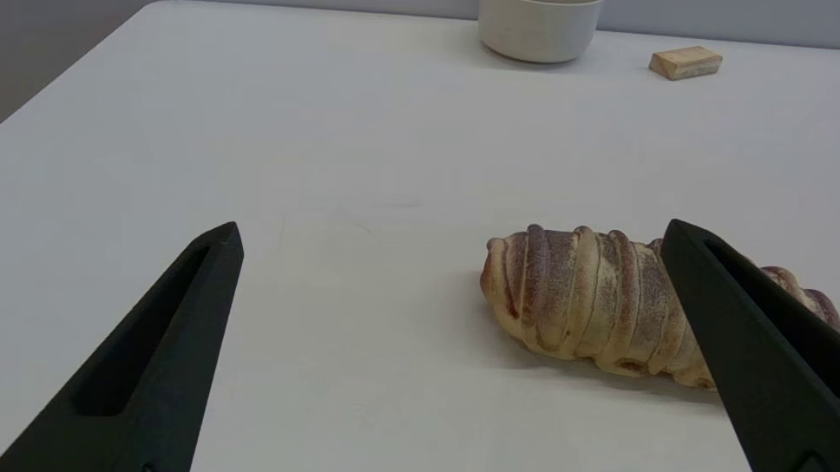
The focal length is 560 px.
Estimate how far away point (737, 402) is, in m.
0.096
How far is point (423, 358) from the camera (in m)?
0.247
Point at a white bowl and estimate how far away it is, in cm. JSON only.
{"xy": [538, 3], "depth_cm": 45.8}
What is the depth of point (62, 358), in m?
0.234
